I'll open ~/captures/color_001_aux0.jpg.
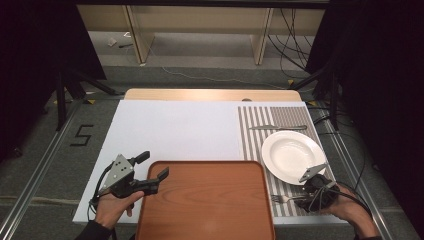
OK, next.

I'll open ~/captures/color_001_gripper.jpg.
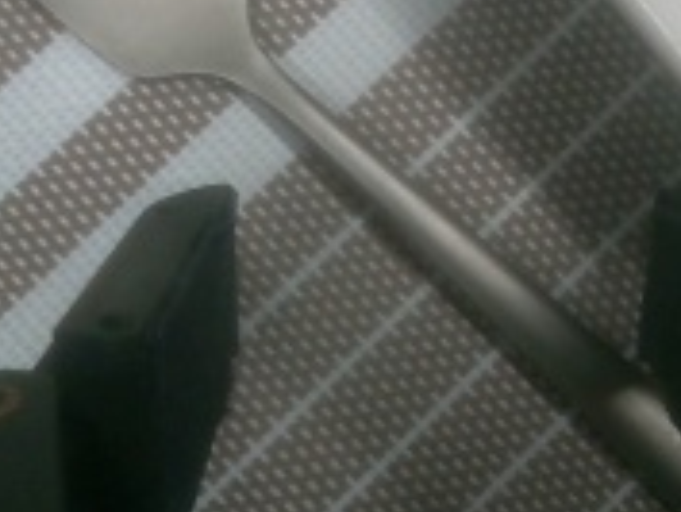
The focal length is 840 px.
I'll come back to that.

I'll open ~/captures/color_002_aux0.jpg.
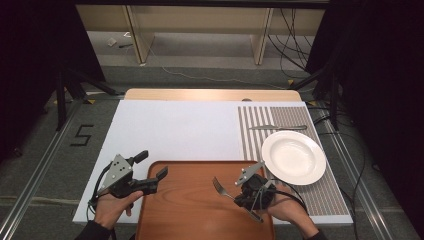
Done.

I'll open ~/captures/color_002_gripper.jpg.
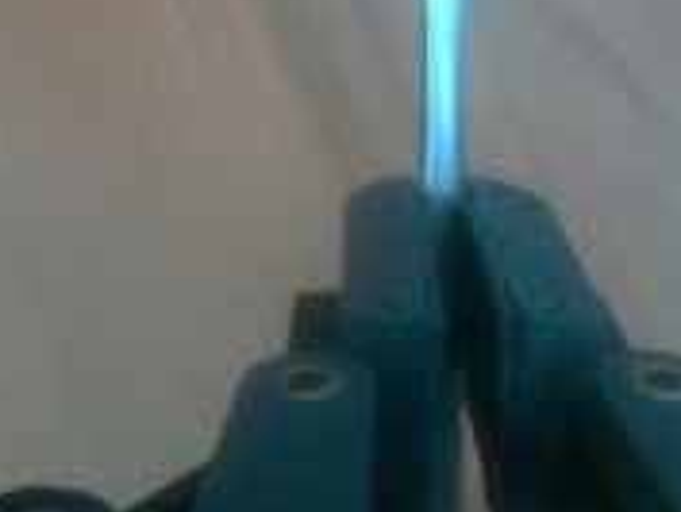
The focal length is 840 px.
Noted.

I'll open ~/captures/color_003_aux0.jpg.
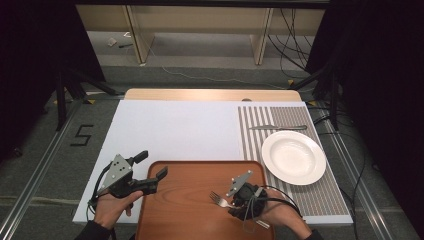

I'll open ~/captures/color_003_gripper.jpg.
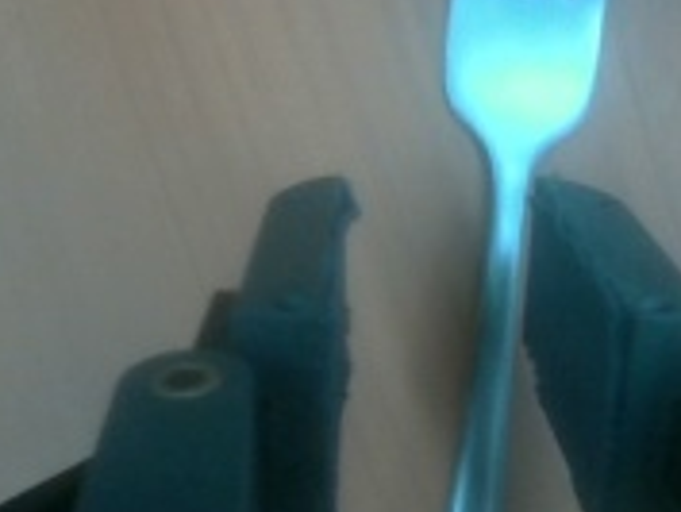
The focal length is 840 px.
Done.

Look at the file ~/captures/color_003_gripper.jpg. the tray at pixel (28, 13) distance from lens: 149mm
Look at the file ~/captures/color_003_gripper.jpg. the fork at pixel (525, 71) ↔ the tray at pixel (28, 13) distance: 89mm
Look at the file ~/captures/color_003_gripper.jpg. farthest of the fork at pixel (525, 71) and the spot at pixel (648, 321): the fork at pixel (525, 71)
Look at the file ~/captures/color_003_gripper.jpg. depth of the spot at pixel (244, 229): 144mm
